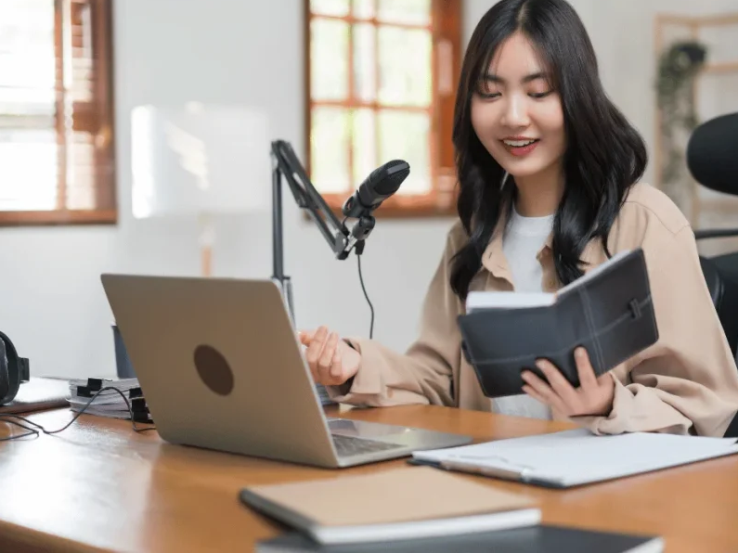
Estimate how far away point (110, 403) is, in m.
1.679
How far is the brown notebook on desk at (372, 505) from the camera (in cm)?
93.8
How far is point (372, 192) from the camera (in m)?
1.645
